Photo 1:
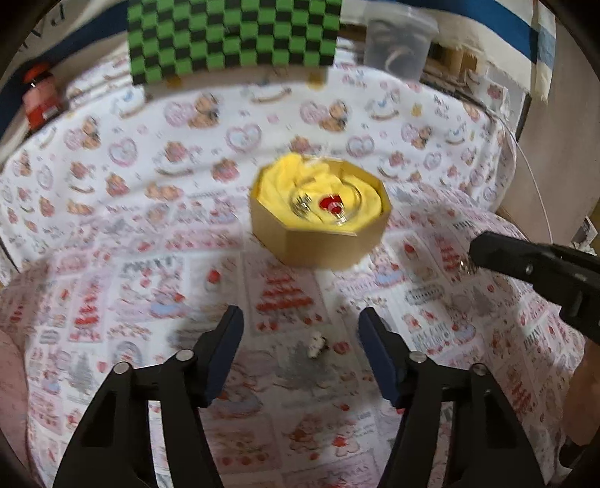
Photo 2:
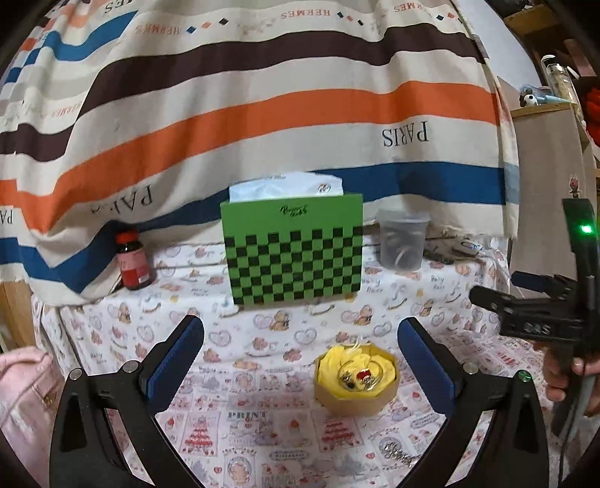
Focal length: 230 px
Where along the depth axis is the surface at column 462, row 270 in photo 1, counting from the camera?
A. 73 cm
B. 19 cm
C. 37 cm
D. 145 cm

B

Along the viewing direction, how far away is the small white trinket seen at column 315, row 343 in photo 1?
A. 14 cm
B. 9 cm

A

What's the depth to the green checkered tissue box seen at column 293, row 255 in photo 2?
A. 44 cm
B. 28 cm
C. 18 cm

B

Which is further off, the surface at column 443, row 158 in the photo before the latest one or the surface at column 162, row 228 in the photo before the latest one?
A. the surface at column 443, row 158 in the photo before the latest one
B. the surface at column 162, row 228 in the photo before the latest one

A

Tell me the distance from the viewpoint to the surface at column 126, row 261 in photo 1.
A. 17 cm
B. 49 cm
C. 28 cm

A

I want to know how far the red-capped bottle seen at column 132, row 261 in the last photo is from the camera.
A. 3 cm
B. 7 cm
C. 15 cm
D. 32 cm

D

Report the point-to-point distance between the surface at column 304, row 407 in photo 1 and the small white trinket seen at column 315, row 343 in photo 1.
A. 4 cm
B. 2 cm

A

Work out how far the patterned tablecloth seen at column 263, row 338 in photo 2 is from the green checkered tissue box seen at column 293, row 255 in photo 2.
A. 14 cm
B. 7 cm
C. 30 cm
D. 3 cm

A

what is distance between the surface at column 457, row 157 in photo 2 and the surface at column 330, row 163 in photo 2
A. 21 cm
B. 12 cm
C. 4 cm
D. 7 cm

A

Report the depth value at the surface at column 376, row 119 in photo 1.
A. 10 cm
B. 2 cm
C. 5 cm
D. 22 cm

D

